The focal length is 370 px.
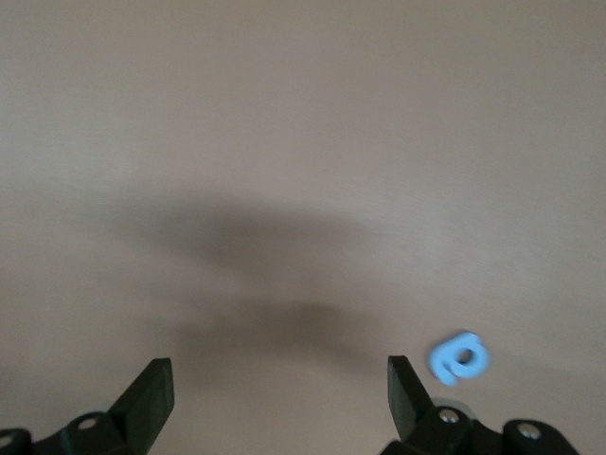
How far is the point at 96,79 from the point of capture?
0.835 ft

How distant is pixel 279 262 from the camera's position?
0.240m

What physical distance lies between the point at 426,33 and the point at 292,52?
0.289ft

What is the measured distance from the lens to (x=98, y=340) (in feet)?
0.818

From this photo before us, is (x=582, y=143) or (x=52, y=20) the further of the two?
(x=52, y=20)

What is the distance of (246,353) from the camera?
0.240 meters

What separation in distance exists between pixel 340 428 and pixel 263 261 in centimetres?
11.8

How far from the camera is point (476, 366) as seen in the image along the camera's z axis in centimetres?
22.1

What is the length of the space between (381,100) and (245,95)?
9.0 cm

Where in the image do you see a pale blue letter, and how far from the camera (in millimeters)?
(457,357), 226 millimeters

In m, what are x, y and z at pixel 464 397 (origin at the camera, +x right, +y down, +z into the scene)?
(0.099, 0.105, 0.227)

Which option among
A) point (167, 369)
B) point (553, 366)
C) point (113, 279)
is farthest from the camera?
point (113, 279)

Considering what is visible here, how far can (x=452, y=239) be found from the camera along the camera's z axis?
230 millimetres

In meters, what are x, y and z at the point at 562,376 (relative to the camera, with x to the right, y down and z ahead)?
(0.158, 0.091, 0.222)

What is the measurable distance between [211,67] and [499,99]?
189mm

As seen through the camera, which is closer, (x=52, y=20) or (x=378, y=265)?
(x=378, y=265)

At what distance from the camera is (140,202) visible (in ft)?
0.818

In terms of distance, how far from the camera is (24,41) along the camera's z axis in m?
0.260
